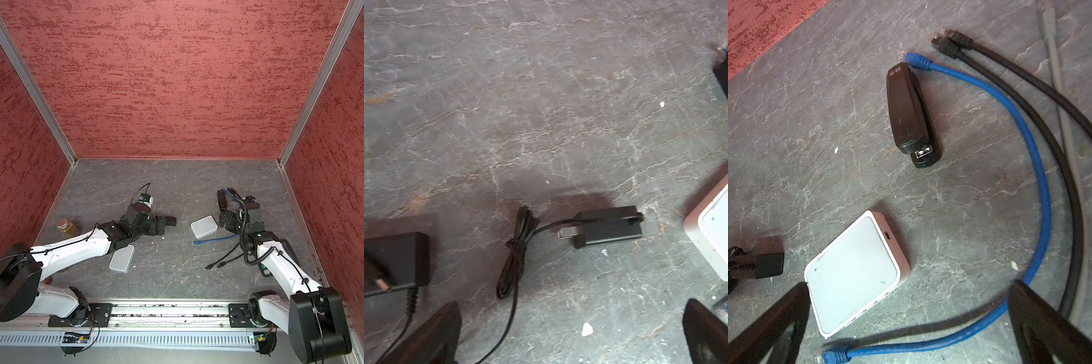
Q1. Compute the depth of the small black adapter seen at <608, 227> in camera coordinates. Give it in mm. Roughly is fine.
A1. Somewhere near 177 mm.

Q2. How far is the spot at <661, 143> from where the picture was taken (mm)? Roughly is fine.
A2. Approximately 243 mm.

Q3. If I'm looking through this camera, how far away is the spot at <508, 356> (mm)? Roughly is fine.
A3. Somewhere near 170 mm.

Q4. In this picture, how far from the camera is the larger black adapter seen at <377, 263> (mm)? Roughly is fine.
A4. 159 mm or so.

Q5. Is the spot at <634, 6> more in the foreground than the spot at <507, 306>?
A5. nope

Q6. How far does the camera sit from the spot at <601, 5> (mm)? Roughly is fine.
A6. About 302 mm from the camera.

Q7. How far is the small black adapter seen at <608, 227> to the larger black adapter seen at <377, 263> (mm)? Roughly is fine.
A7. Looks like 159 mm.

